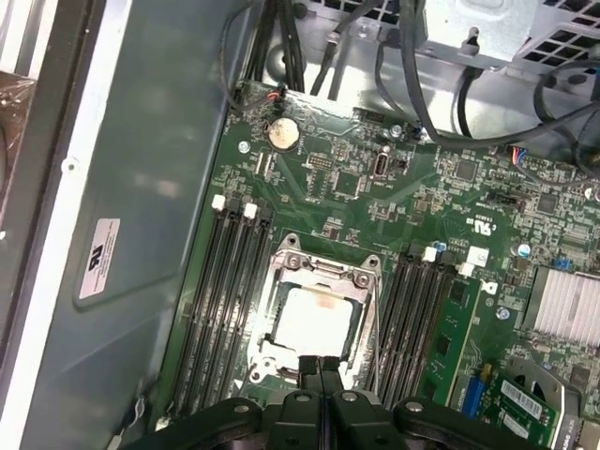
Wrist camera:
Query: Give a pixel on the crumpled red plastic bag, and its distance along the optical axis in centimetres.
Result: No crumpled red plastic bag visible.
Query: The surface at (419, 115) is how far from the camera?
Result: 21.0cm.
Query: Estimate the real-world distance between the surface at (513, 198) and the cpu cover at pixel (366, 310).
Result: 11.9cm.
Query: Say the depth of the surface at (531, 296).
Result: 24.3cm.
